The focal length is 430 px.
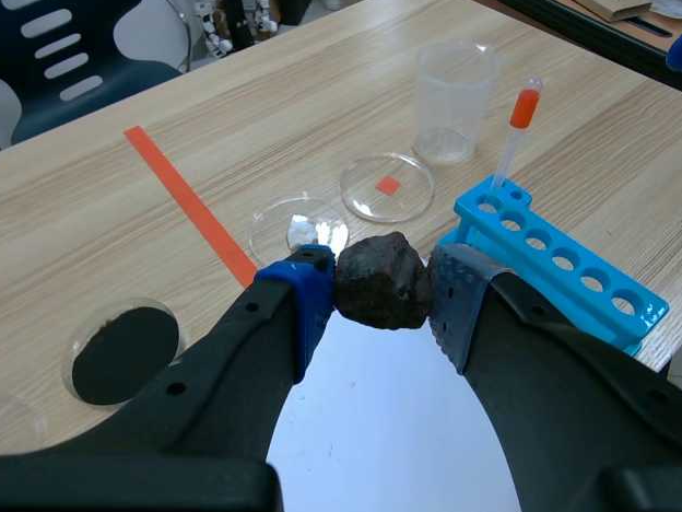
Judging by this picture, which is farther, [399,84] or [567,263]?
[399,84]

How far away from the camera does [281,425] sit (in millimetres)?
294

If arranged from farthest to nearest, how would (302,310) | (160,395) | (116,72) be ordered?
(116,72), (302,310), (160,395)

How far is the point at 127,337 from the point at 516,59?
0.56m

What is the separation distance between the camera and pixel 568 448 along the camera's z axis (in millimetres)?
84

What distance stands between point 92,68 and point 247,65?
0.74 meters

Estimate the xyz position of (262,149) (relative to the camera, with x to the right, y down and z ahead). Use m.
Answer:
(-0.084, -0.115, 0.467)

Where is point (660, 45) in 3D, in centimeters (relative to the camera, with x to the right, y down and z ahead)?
(42.9, -28.3, 57.5)

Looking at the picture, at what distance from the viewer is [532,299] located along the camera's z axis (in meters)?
0.10

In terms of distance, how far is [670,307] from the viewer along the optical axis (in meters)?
0.34

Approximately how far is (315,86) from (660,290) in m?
0.42

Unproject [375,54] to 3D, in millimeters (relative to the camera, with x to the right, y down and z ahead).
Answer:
(46, -269, 576)

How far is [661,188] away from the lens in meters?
0.42

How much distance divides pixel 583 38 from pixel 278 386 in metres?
0.73

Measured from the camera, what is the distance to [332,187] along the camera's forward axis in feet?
1.41

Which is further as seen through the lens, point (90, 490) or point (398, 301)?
point (398, 301)

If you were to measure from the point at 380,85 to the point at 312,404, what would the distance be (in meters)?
0.40

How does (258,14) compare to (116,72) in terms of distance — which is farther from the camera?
(258,14)

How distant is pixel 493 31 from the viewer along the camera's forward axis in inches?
23.78

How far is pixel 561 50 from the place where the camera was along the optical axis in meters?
0.57

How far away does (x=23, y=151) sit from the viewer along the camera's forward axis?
479 millimetres

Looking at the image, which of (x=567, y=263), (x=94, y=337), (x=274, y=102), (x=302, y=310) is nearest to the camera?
(x=302, y=310)

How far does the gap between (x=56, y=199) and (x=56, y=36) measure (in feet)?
2.53
